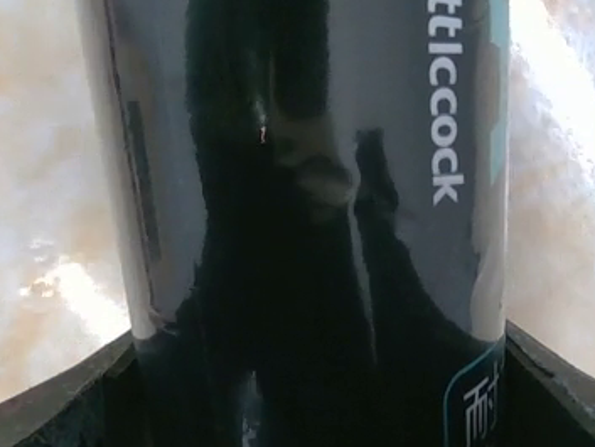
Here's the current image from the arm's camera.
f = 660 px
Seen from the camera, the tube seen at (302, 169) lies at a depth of 0.085 m.
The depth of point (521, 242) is 0.148 m.
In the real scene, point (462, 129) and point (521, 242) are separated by 0.066 m, point to point.
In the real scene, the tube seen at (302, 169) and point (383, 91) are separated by 0.014 m, point to point.
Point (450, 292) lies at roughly 0.095 m from the camera.
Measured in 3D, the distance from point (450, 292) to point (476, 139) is 0.023 m.
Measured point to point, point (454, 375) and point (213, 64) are 0.056 m apart.
